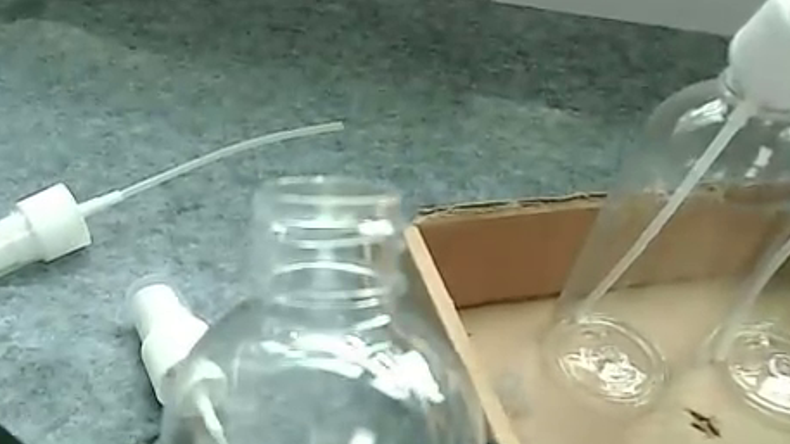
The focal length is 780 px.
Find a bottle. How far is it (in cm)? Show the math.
Pixel: (707, 192)
Endpoints: (642, 138), (774, 240)
Size in pixels = √((774 - 642)² + (240 - 138)²) = 167 px
Actual size ≈ 4.0 cm
Distance = focal length · actual size / size in pixels = 780 · 4.0 / 167 = 18.7 cm
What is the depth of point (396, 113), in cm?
34.3
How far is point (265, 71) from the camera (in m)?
0.360
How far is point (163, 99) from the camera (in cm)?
34.3
